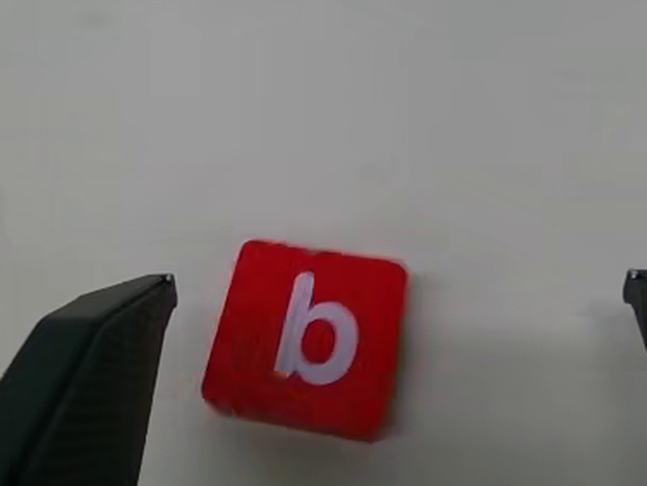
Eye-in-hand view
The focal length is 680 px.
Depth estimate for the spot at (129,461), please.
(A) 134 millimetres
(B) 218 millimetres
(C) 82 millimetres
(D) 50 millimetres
C
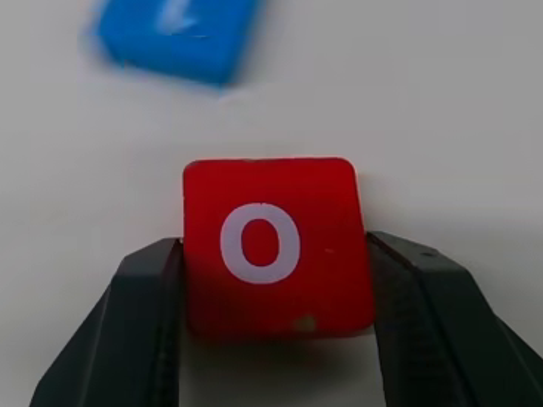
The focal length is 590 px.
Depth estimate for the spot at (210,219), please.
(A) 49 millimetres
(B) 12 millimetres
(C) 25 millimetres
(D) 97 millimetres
D
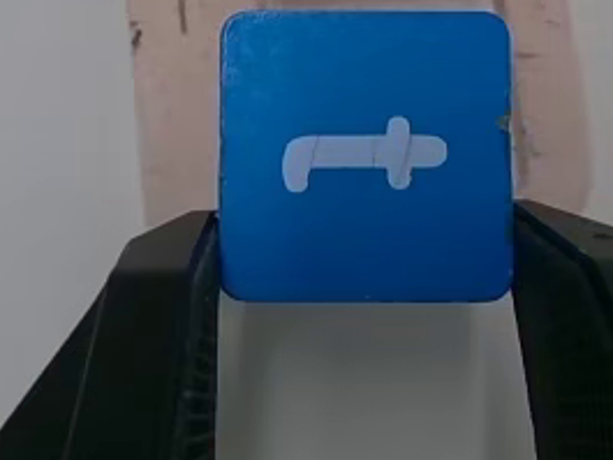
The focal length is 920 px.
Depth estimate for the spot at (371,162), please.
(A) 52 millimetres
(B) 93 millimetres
B
